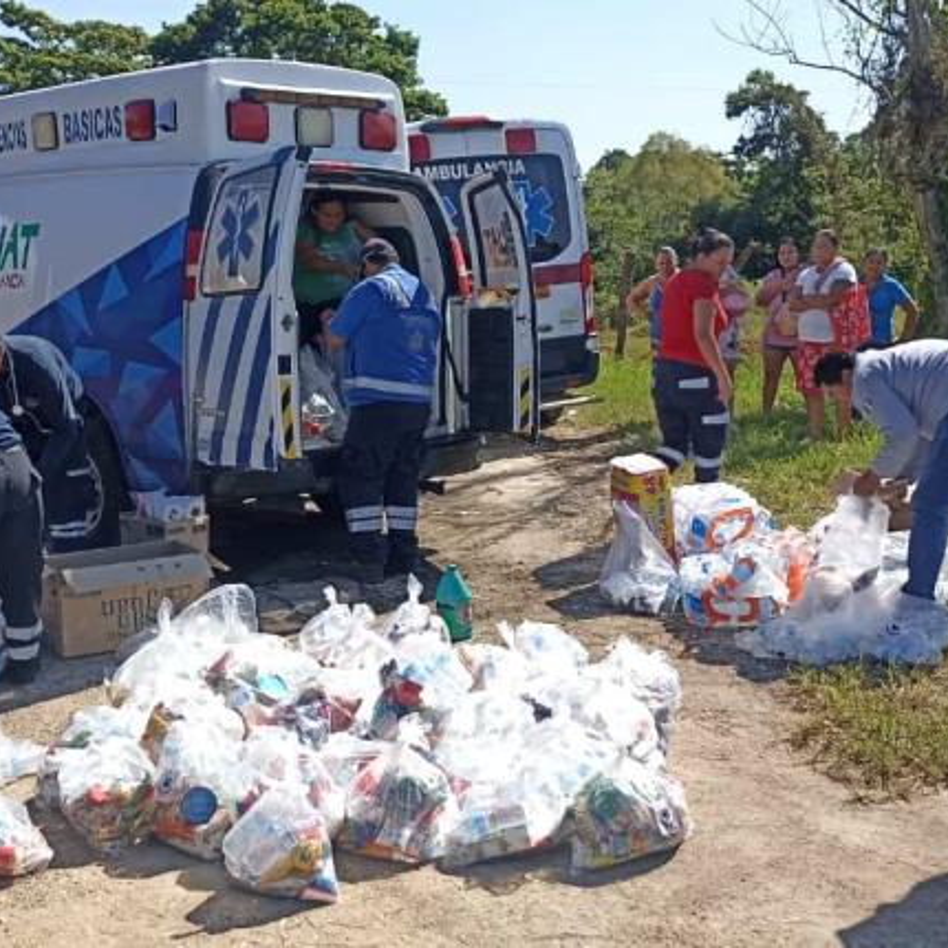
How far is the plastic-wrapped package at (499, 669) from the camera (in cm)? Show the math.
Edge pixels: (465, 665), (531, 667)
Physical span ≈ 23.5 cm
Apparent span = √((531 - 465)² + (667 - 665)²) = 66 px
Focal length ≈ 1430 px
Distance = focal length × physical span / apparent span = 1430 × 23.5 / 66 = 509.2 cm
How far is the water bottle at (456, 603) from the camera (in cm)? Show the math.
Edge pixels: (452, 564), (453, 642)
Physical span ≈ 34.2 cm
Apparent span = √((453 - 452)² + (642 - 564)²) = 78 px
Distance = focal length × physical span / apparent span = 1430 × 34.2 / 78 = 627.0 cm
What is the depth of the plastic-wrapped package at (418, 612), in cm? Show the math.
Edge pixels: (382, 627), (447, 627)
Physical span ≈ 25.9 cm
Apparent span = 447 - 382 = 65 px
Distance = focal length × physical span / apparent span = 1430 × 25.9 / 65 = 569.8 cm
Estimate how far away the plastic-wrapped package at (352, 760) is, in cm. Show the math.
Edge pixels: (390, 743), (345, 798)
Physical span ≈ 22.5 cm
Apparent span = √((390 - 345)² + (798 - 743)²) = 71 px
Distance = focal length × physical span / apparent span = 1430 × 22.5 / 71 = 453.2 cm
